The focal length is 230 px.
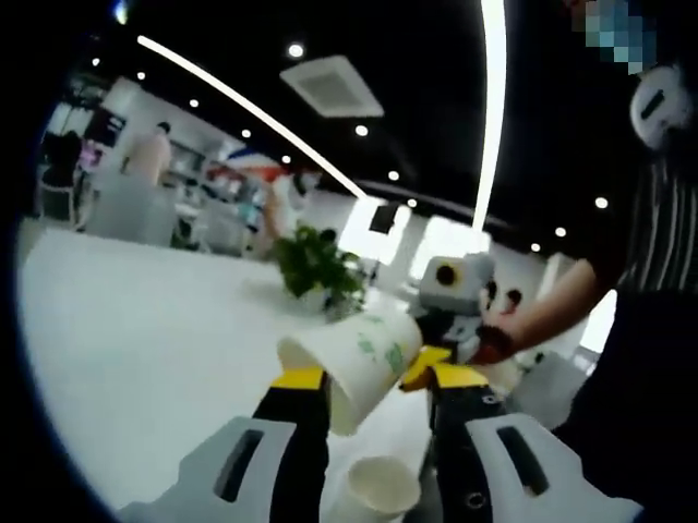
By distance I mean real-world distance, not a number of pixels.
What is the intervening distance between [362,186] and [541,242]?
453.6 cm

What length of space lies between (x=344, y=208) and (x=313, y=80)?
4329mm

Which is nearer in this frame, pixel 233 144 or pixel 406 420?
pixel 406 420

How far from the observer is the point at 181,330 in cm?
36.0

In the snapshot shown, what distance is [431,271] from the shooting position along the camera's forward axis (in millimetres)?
255

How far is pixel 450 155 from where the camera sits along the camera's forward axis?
122.09 inches

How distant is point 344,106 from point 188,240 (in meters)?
2.259

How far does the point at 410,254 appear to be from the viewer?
5442 mm

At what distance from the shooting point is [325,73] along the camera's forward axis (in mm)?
1555

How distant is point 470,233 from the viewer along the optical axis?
5105 mm

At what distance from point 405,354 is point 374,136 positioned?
388.0 cm

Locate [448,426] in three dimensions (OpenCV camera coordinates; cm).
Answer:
(2.6, 5.5, 6.3)

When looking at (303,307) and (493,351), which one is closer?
(493,351)

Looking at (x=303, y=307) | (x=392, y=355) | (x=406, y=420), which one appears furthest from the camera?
(x=303, y=307)

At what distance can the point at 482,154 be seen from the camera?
2747 millimetres

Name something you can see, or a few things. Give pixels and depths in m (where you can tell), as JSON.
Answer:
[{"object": "potted green plant", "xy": [316, 267], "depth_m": 0.770}, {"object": "white table", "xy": [131, 349]}]

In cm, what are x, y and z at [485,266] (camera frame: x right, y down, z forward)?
(13.1, -0.2, 24.7)

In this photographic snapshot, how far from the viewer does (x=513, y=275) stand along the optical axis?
4.689 metres
